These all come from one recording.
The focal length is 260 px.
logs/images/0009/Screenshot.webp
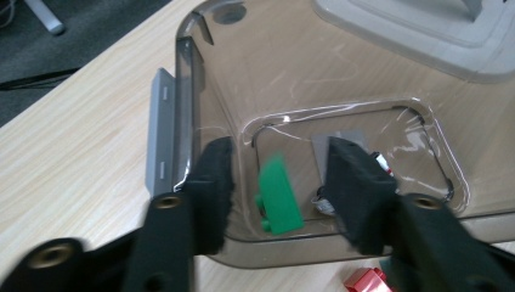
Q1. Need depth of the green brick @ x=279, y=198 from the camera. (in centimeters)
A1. 23.4 centimeters

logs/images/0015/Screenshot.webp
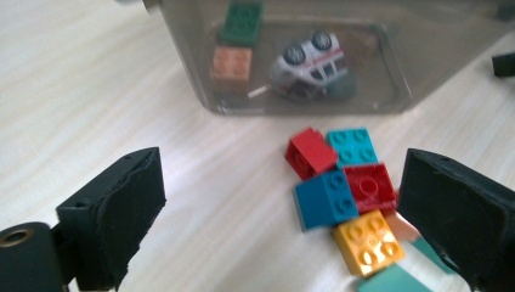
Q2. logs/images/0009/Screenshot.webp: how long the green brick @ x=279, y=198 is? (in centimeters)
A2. 6.4 centimeters

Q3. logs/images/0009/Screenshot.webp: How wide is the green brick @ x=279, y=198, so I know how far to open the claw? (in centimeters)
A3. 3.3 centimeters

